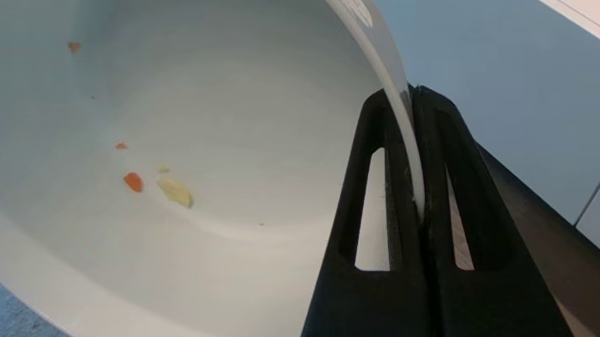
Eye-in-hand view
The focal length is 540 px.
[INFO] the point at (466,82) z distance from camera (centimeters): 78
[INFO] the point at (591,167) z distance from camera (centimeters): 64
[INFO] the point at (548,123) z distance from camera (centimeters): 67
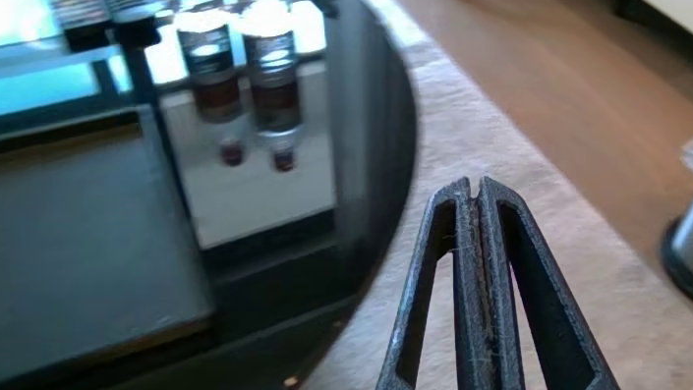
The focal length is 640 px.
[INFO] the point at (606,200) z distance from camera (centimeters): 112
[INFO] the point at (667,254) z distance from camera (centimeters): 100
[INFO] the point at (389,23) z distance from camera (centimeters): 156
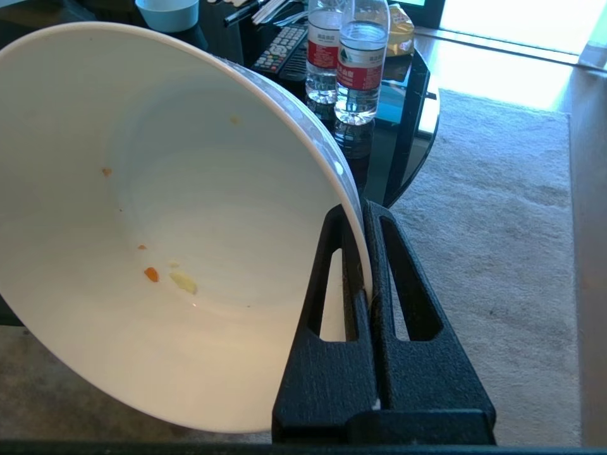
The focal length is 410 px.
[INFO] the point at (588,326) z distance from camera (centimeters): 83
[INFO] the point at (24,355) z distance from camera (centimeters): 82
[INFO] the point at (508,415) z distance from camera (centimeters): 72
